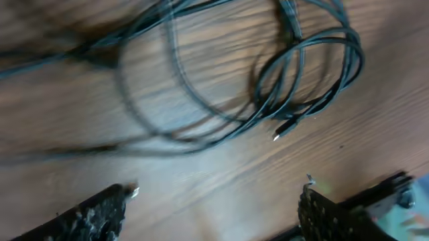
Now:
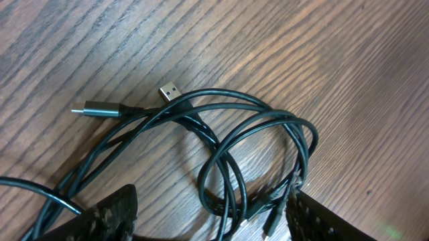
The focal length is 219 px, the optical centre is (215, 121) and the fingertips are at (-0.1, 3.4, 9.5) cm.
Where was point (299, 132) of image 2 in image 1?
[353, 59]
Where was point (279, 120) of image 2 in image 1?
[348, 41]
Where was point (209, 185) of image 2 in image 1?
[266, 77]
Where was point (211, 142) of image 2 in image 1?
[296, 35]
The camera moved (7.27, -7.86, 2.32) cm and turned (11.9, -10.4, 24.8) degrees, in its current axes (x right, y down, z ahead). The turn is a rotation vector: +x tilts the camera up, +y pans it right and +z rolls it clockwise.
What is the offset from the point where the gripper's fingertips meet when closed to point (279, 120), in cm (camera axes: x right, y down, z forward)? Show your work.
Match in image 1: (348, 41)
Lens distortion: small
Without the rotation = (348, 41) rotated by (-11.9, 10.4, -24.8) degrees = (354, 25)
Parallax in y = 25 - 120 = -95 px
Pixels from centre = 25 - 121 = -96 px
Depth = (focal length · move down - pixels from centre · move ahead) / parallax = (219 · (-7.86) - (-96) · 2.32) / (-95) = (-1721.34 - (-222.72)) / (-95) = -1498.62 / (-95) = 15.8 cm
Right of the camera = (x - centre x) · depth / focal length = (279 - 215) · 15.8 / 219 = 4.6 cm
Down from the camera = (y - centre y) · depth / focal length = (120 - 121) · 15.8 / 219 = -0.1 cm
From the fingertips = (right, down, depth) - fingertips = (4.6, -0.1, 15.8) - (-0.1, 3.4, 9.5) = (4.7, -3.5, 6.3) cm
Between the fingers? no
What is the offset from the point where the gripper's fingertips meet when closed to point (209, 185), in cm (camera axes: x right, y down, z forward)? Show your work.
Match in image 1: (266, 77)
Lens distortion: small
Without the rotation = (266, 77) rotated by (-11.9, 10.4, -24.8) degrees = (292, 94)
Parallax in y = 94 - 185 = -91 px
Pixels from centre = 94 - 121 = -27 px
Depth = (focal length · move down - pixels from centre · move ahead) / parallax = (219 · (-7.86) - (-27) · 2.32) / (-91) = (-1721.34 - (-62.64)) / (-91) = -1658.7 / (-91) = 18.2 cm
Right of the camera = (x - centre x) · depth / focal length = (209 - 215) · 18.2 / 219 = -0.5 cm
Down from the camera = (y - centre y) · depth / focal length = (185 - 121) · 18.2 / 219 = 5.3 cm
From the fingertips = (right, down, depth) - fingertips = (-0.5, 5.3, 18.2) - (-0.1, 3.4, 9.5) = (-0.4, 1.9, 8.7) cm
Between the fingers? no
